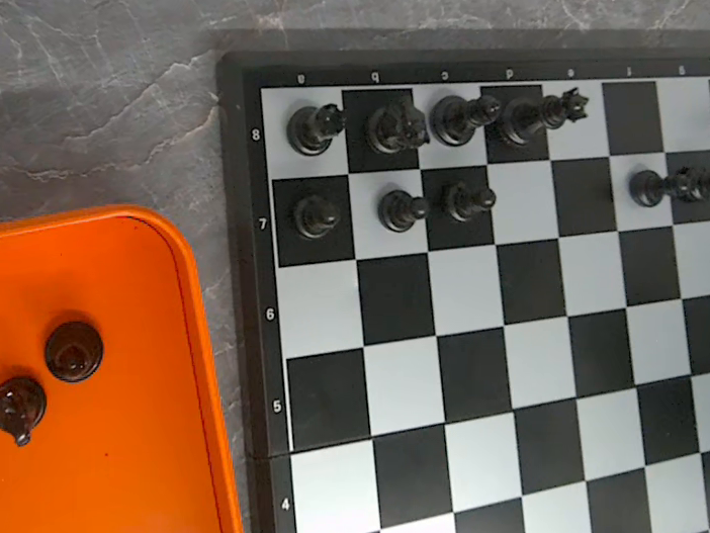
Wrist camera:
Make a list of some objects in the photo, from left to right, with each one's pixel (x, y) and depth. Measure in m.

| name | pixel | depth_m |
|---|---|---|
| black chess piece | [311, 130] | 0.250 |
| black chess piece | [315, 216] | 0.256 |
| black chess piece | [400, 210] | 0.261 |
| black chess piece | [454, 119] | 0.272 |

